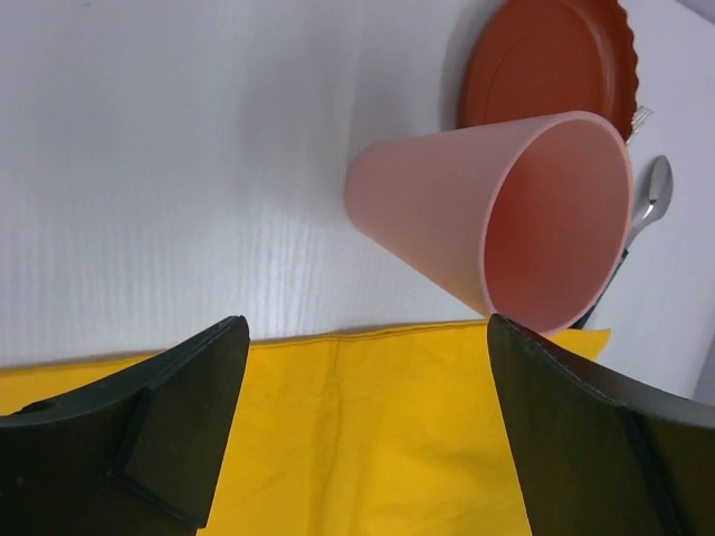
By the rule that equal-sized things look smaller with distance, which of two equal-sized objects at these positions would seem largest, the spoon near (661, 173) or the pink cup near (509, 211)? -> the pink cup
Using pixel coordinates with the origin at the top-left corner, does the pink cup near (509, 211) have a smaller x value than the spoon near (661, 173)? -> yes
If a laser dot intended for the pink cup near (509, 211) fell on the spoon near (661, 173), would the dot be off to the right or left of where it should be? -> right
